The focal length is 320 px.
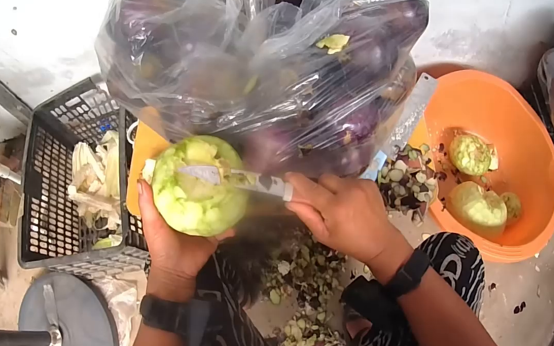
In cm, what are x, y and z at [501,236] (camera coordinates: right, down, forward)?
(59.0, 15.1, 66.0)

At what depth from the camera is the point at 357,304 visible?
33.8cm

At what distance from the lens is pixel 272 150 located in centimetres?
40.6

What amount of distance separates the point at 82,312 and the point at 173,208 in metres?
0.693

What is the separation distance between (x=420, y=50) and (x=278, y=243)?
69.5 cm

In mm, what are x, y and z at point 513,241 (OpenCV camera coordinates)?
(618, 161, 635)

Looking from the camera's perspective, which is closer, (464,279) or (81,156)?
(464,279)

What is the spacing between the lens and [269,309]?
0.748 meters

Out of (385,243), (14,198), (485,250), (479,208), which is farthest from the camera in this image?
(14,198)

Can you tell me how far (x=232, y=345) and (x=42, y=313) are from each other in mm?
706

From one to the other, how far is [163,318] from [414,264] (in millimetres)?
279

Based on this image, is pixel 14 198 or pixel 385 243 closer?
pixel 385 243

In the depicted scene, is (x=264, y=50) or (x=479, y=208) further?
(x=479, y=208)

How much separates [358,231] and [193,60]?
27.8cm

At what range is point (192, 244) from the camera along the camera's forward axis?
349mm

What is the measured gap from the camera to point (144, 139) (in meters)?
0.599

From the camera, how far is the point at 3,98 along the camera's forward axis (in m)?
0.738

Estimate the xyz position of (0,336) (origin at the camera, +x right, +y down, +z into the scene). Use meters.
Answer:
(-0.681, 0.390, 0.471)

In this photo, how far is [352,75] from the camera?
35.3 cm

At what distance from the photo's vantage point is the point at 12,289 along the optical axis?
75.7 centimetres

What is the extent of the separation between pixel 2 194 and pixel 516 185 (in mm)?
1662

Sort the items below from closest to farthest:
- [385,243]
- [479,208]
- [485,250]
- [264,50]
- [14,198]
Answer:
[385,243] < [264,50] < [485,250] < [479,208] < [14,198]

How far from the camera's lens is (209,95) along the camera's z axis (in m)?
0.342
